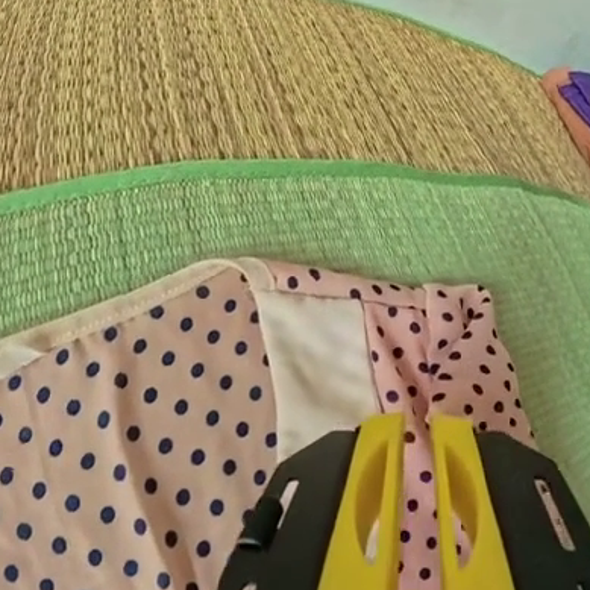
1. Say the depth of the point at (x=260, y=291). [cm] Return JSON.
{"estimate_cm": 25.1}
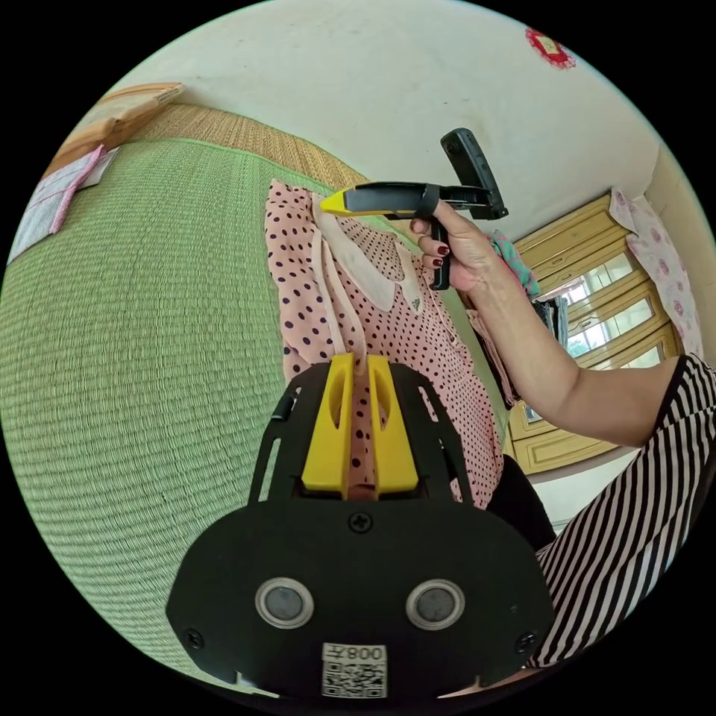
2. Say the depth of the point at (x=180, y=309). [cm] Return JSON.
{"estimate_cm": 13.3}
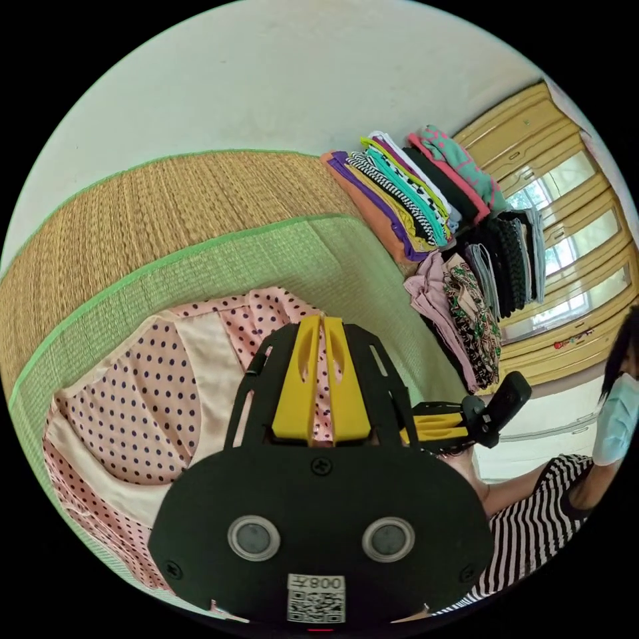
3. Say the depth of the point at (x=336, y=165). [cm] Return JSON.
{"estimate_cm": 48.5}
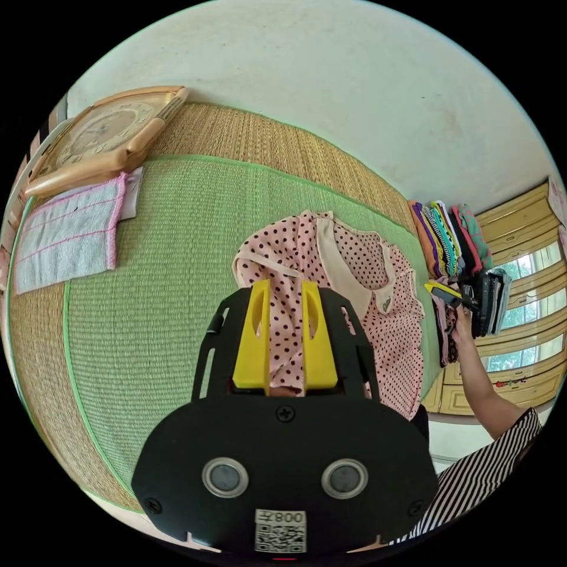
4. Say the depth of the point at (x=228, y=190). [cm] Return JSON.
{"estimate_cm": 28.4}
